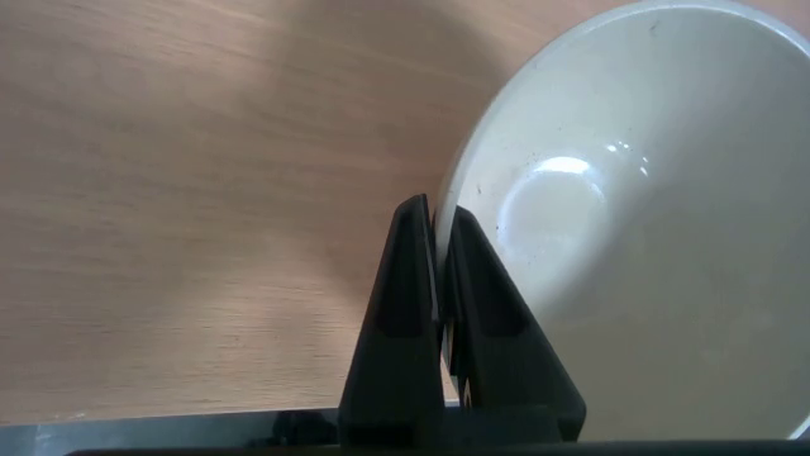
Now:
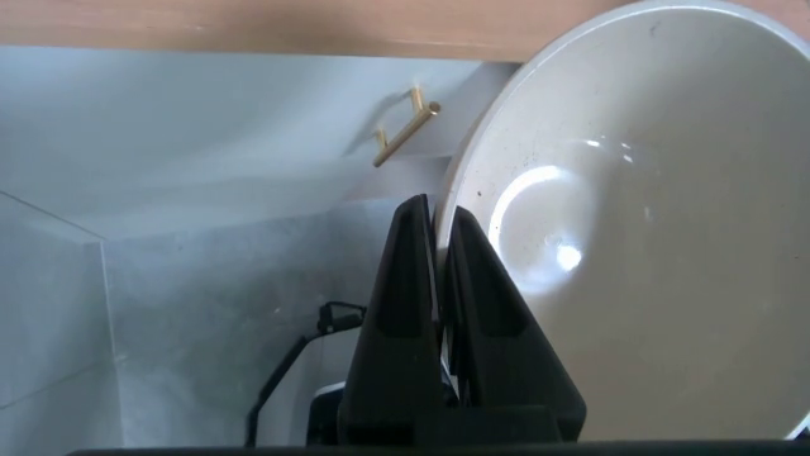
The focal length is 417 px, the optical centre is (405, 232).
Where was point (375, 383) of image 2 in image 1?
on the gripper
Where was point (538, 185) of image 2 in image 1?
moved
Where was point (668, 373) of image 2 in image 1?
out of view
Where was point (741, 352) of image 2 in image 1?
out of view
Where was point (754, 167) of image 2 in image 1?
out of view
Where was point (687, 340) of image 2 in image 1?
out of view
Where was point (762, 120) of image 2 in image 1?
out of view
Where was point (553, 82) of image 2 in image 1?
moved
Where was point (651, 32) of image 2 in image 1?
moved
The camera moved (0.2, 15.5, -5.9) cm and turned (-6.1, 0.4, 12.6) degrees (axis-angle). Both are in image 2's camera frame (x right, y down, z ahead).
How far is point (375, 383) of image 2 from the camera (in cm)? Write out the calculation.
Match in image 1: it moves with the camera, so can't triangulate
Estimated depth: about 7.0 cm
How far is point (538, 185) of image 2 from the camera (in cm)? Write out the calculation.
Match in image 1: it moved, so can't triangulate
Estimated depth: about 17.0 cm
